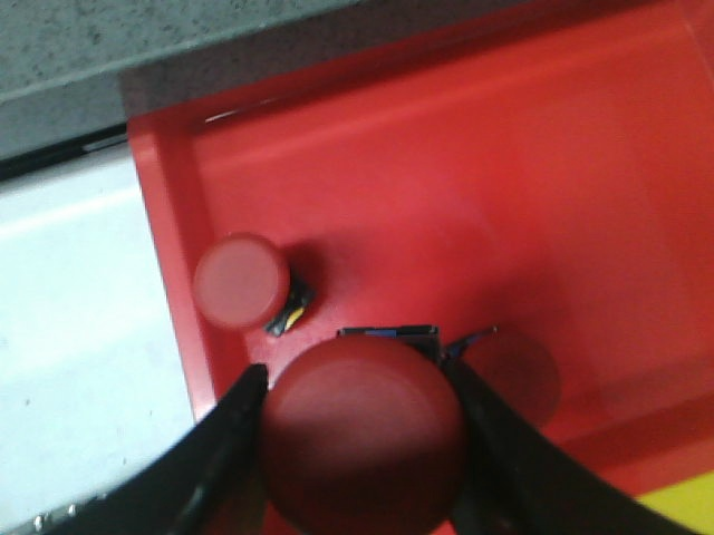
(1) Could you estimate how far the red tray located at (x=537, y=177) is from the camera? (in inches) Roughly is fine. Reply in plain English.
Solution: 12 inches, roughly.
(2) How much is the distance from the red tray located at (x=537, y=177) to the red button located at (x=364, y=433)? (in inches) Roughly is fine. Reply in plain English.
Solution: Just about 10 inches.
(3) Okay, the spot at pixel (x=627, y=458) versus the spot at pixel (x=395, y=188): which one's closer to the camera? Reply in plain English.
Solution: That would be the spot at pixel (x=627, y=458).
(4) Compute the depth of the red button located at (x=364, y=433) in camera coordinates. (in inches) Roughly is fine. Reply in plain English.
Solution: 3 inches.
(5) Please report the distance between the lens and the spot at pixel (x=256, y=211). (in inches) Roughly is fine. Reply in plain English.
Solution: 12 inches.
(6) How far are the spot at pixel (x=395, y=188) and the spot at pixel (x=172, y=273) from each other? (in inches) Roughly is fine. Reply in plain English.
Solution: I get 5 inches.
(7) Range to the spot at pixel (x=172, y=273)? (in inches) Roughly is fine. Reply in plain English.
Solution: The camera is 10 inches from the spot at pixel (x=172, y=273).
